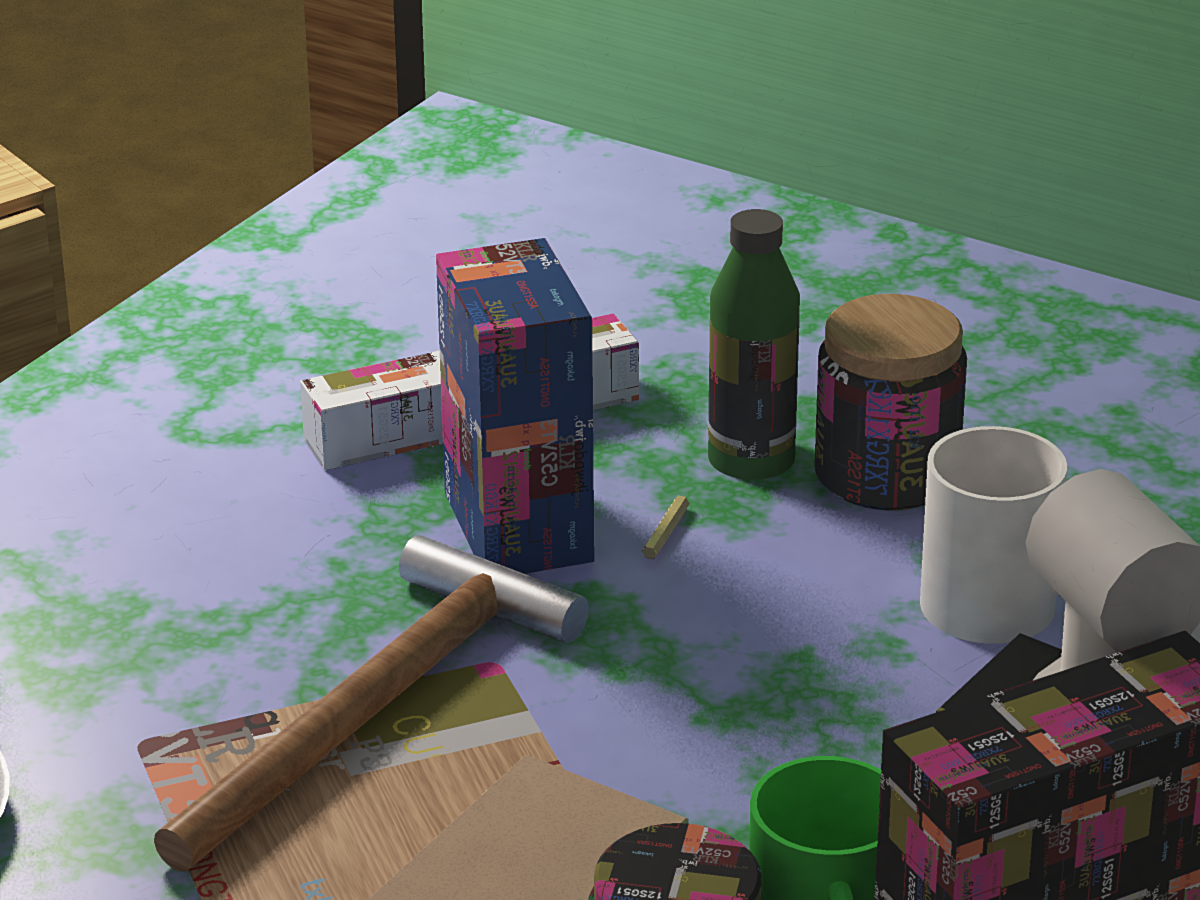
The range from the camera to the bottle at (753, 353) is 1.88 m.
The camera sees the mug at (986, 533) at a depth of 1.75 m.
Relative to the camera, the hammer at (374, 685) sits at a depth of 1.72 m.
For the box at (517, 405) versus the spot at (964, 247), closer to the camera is the box at (517, 405).
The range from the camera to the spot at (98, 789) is 1.68 m.
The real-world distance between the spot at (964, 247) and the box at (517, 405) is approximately 0.49 m.
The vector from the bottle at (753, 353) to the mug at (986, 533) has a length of 0.20 m.
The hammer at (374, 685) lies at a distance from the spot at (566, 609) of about 0.12 m.
